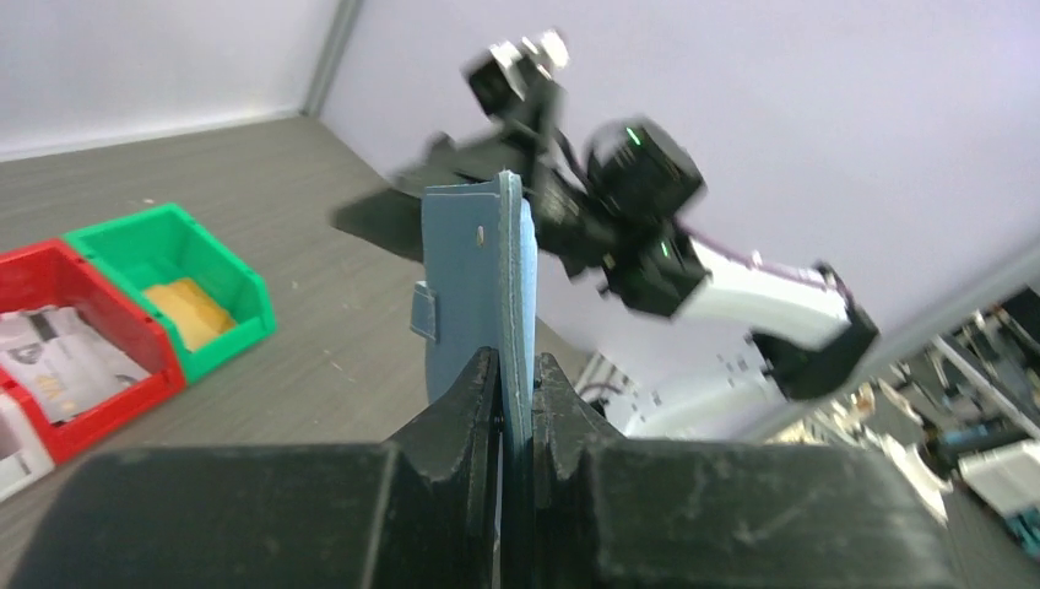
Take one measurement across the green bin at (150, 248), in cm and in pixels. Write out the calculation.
True span: about 18.4 cm
Edge pixels: (126, 216), (242, 351)
Apparent span = sqrt((242 - 126)^2 + (351 - 216)^2) = 178 px
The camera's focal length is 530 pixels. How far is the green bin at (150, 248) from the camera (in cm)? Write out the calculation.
Distance from the camera = focal length * true span / apparent span = 530 * 18.4 / 178 = 54.8 cm
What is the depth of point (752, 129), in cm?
73.1
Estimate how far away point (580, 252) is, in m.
0.404
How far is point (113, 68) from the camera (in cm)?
66.2
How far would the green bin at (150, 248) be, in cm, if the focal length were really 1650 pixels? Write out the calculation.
Distance from the camera = focal length * true span / apparent span = 1650 * 18.4 / 178 = 170.6 cm
